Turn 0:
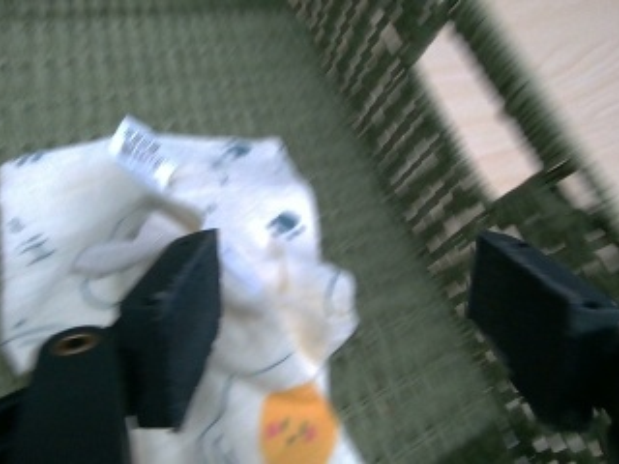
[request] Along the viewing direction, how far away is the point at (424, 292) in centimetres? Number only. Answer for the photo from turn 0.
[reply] 23.8
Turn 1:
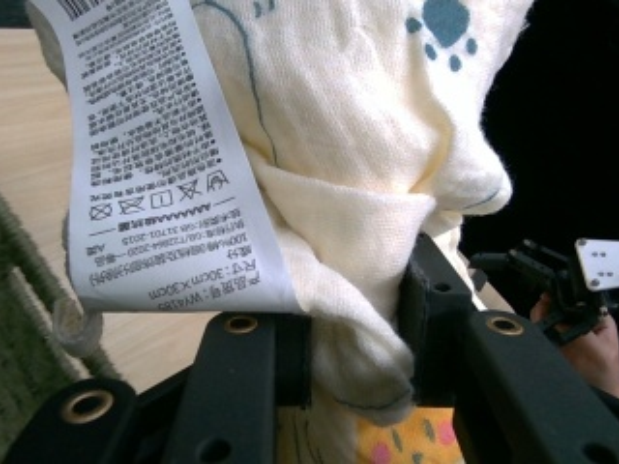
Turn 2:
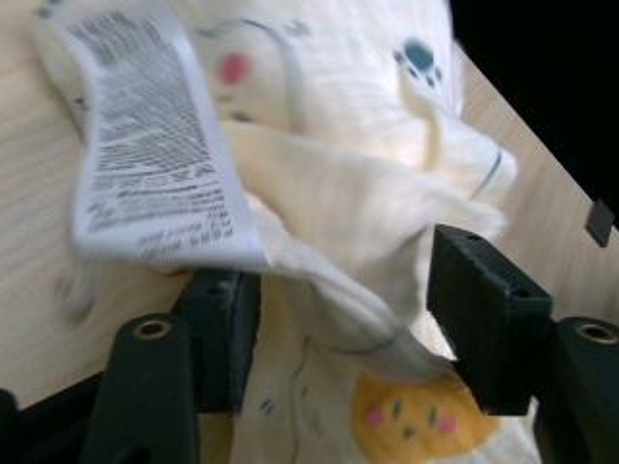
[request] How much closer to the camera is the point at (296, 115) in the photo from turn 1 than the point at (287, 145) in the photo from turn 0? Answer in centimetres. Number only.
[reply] 17.7
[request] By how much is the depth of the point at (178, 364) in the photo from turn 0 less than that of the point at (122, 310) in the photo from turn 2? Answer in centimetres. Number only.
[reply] 6.7
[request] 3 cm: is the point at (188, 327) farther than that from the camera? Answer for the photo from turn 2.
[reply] Yes
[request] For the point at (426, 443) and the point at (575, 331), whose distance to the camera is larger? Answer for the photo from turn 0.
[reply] point at (426, 443)
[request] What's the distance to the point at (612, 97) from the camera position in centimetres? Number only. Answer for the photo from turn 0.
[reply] 40.3
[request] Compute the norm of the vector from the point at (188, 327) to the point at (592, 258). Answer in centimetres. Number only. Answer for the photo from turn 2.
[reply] 32.8
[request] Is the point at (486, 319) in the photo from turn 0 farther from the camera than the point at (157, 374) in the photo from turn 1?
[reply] No
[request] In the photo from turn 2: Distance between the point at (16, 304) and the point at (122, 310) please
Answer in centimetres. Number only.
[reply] 3.0
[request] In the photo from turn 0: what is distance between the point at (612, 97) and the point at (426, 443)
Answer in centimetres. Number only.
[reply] 38.6
